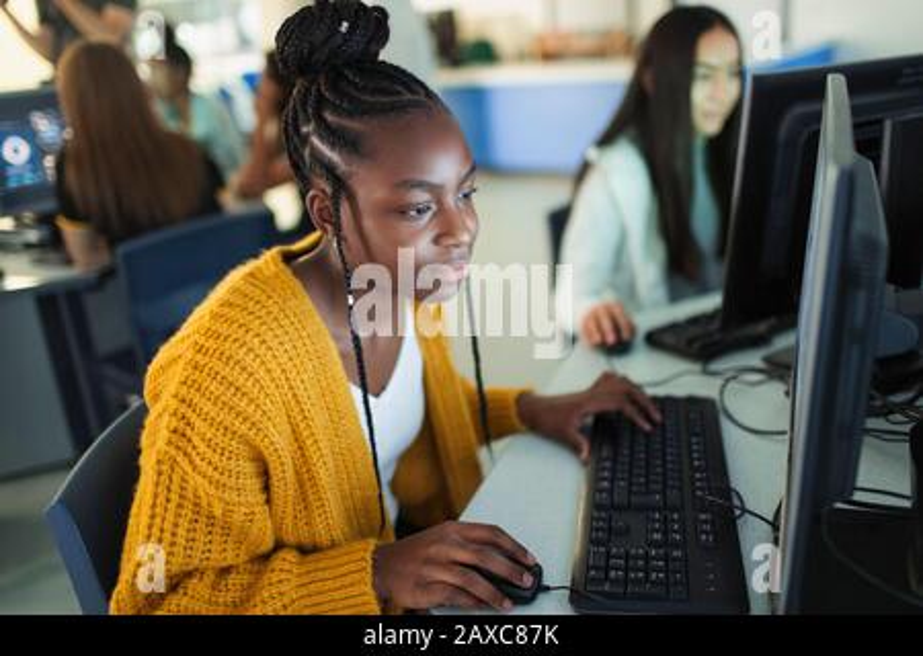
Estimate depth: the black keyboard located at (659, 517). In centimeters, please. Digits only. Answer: 124.8
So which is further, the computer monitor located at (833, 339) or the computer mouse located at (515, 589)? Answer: computer mouse
